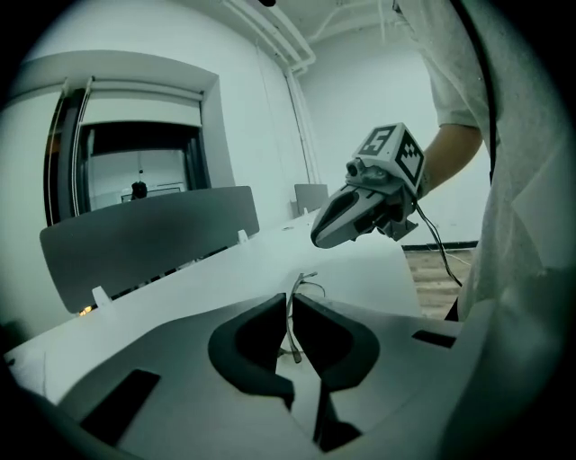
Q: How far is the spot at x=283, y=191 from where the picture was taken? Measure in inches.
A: It's 43.0 inches away.
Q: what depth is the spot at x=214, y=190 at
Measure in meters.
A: Somewhere near 0.496 meters.
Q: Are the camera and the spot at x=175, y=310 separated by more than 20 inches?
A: No
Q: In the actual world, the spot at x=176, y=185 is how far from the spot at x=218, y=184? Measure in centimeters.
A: It's about 339.7 centimeters.
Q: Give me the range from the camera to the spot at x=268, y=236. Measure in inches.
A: Close to 25.4 inches.
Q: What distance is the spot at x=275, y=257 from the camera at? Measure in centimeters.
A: Roughly 39.2 centimeters.
